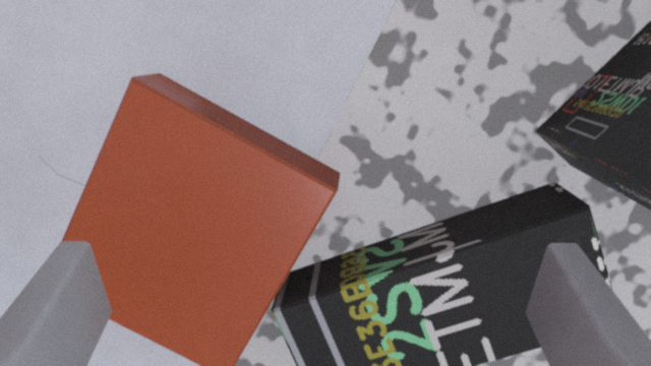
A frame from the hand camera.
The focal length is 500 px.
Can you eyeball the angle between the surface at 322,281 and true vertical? 0°.
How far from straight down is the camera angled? 16°.
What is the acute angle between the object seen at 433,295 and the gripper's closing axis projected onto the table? 22°.
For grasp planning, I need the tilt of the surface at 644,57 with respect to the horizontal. 90°.
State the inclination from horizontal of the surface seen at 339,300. 0°.
